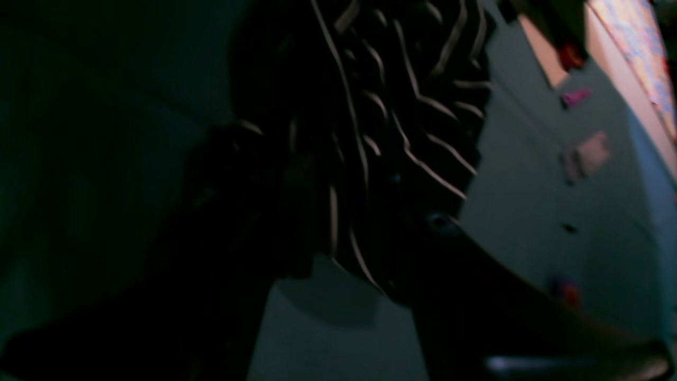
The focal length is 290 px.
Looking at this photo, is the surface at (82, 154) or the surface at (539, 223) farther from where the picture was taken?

surface at (539, 223)

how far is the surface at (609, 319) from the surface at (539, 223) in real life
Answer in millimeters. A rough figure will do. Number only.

255

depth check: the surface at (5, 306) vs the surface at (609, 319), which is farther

surface at (609, 319)

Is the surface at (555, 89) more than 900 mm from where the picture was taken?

No

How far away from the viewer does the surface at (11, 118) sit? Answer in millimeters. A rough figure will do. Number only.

133

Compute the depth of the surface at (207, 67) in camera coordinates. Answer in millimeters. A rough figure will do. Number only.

179

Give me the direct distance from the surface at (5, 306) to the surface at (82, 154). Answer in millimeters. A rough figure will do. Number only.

75

